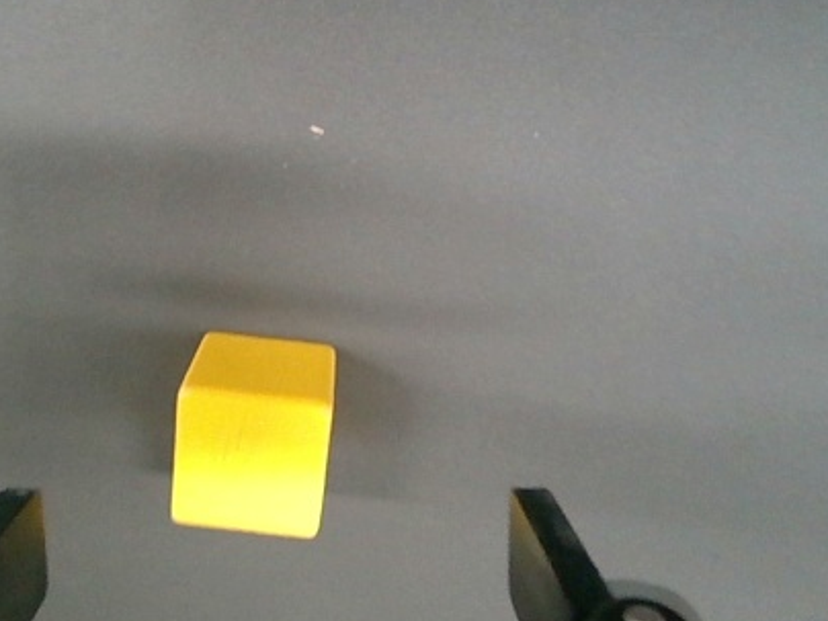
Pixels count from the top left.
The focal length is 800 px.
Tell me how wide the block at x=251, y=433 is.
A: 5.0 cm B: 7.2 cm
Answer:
A
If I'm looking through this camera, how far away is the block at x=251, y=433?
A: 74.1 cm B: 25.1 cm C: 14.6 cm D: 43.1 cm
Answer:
B
